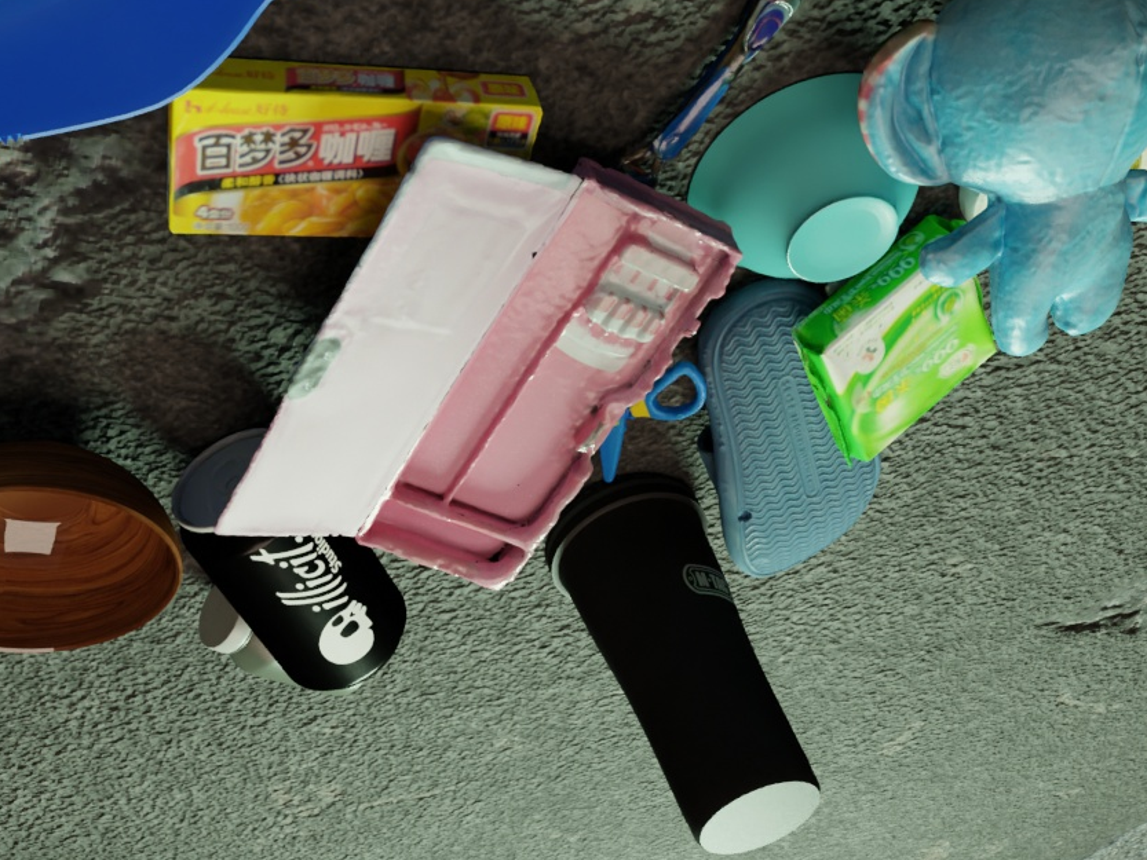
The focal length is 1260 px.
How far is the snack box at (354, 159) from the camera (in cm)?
53.8
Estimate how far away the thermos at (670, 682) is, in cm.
74.5
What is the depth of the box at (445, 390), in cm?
59.7
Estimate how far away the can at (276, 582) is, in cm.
69.5
